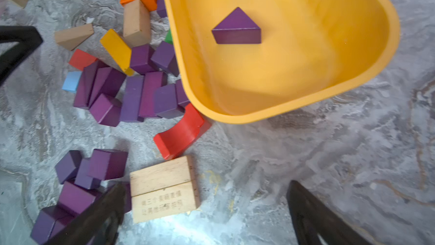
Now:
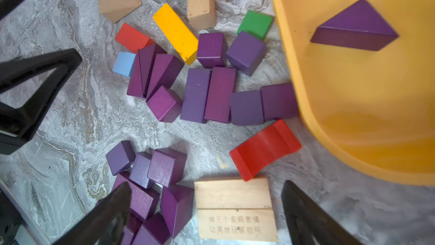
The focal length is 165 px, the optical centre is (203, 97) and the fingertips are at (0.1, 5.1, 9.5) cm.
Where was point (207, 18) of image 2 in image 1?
[140, 35]
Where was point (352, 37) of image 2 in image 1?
[237, 35]
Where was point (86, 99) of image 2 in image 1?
[42, 120]
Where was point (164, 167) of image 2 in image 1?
[100, 163]
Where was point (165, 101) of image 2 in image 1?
[103, 106]
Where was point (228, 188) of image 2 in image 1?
[156, 171]
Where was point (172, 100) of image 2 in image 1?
[110, 104]
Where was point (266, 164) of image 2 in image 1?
[186, 145]
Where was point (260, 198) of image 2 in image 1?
[181, 174]
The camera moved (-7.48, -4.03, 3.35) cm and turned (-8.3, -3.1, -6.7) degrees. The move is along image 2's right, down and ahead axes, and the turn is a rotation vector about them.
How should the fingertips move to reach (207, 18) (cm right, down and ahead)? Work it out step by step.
In image 1: (140, 35)
Lens distortion: small
Corrected for the turn = (140, 35) rotated by (8.3, 3.1, 6.7) degrees = (155, 0)
Shift in x = 155 - 207 = -52 px
Pixels from centre = 155 - 203 = -48 px
Depth = (focal length · move right - pixels from centre · move ahead) / shift = (165 · (-7.48) - (-48) · 3.35) / (-52) = (-1234.2 - (-160.8)) / (-52) = -1073.4 / (-52) = 20.6 cm
Right of the camera ≈ 0.6 cm
Down from the camera ≈ -9.1 cm
Offset = (right, down, depth) - fingertips = (0.6, -9.1, 20.6) - (0.1, 5.1, 9.5) = (0.5, -14.2, 11.1) cm
Is that point where the fingertips would close? no
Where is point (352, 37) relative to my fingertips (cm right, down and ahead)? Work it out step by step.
In image 1: (237, 35)
Lens distortion: small
Corrected for the turn = (237, 35) rotated by (8.3, 3.1, 6.7) degrees = (258, 10)
Shift in x = 258 - 352 = -94 px
Pixels from centre = 258 - 203 = 55 px
Depth = (focal length · move right - pixels from centre · move ahead) / shift = (165 · (-7.48) - 55 · 3.35) / (-94) = (-1234.2 - 184.25) / (-94) = -1418.45 / (-94) = 15.1 cm
Right of the camera ≈ 13.7 cm
Down from the camera ≈ -5.0 cm
Offset = (right, down, depth) - fingertips = (13.7, -5.0, 15.1) - (0.1, 5.1, 9.5) = (13.6, -10.1, 5.6) cm
Is that point where the fingertips would close? no
